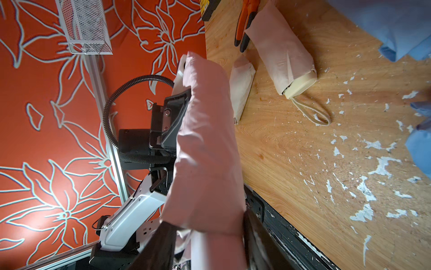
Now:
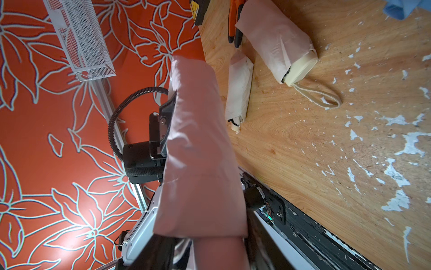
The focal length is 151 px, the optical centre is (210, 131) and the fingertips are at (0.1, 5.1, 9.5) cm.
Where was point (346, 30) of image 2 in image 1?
[345, 59]
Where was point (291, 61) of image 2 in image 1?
[294, 77]
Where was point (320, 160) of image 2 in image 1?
[304, 170]
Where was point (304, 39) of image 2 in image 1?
[308, 59]
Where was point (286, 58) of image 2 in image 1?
[290, 73]
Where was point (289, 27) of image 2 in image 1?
[296, 45]
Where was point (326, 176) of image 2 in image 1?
[307, 184]
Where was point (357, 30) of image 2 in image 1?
[354, 61]
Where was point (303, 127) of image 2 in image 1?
[293, 138]
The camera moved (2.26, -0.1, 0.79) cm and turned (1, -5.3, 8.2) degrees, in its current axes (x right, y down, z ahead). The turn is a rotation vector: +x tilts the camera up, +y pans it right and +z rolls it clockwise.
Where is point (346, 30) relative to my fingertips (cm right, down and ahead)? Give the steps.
In image 1: (345, 59)
Lens distortion: small
Without the rotation = (345, 59) rotated by (-1, 5.3, -8.2) degrees = (358, 35)
Shift in x = 358 - 346 = 12 px
Pixels from centre = 358 - 210 = 148 px
Depth = (focal length * move right - pixels from centre * move ahead) / shift = (151 * 2.26 - 148 * 0.79) / 12 = (341.26 - 116.92) / 12 = 224.34 / 12 = 18.7 cm
Right of the camera ≈ 16.9 cm
Down from the camera ≈ -11.7 cm
Offset = (right, down, depth) - fingertips = (16.9, -11.7, 18.7) - (0.1, 5.1, 9.5) = (16.8, -16.8, 9.2) cm
Between the fingers? no
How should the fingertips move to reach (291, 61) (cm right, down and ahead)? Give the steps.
In image 1: (294, 77)
Lens distortion: small
Without the rotation = (294, 77) rotated by (-1, 5.3, -8.2) degrees = (304, 64)
Shift in x = 304 - 291 = 13 px
Pixels from centre = 304 - 210 = 94 px
Depth = (focal length * move right - pixels from centre * move ahead) / shift = (151 * 2.26 - 94 * 0.79) / 13 = (341.26 - 74.26) / 13 = 267 / 13 = 20.5 cm
Right of the camera ≈ 10.9 cm
Down from the camera ≈ -8.8 cm
Offset = (right, down, depth) - fingertips = (10.9, -8.8, 20.5) - (0.1, 5.1, 9.5) = (10.8, -13.9, 11.0) cm
Between the fingers? no
